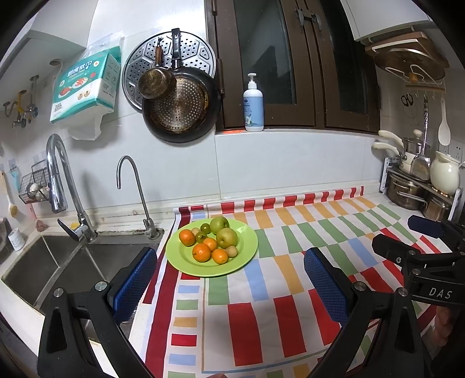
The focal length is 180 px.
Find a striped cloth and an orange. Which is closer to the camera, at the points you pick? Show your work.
Striped cloth: at (260, 319), depth ≈ 23.6 cm
Orange: at (200, 252), depth ≈ 35.9 cm
Comparison: 23.6 < 35.9
Closer: striped cloth
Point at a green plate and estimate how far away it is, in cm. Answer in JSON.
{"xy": [178, 253], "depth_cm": 38.5}
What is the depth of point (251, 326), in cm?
22.7
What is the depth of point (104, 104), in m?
0.348
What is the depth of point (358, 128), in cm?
57.8
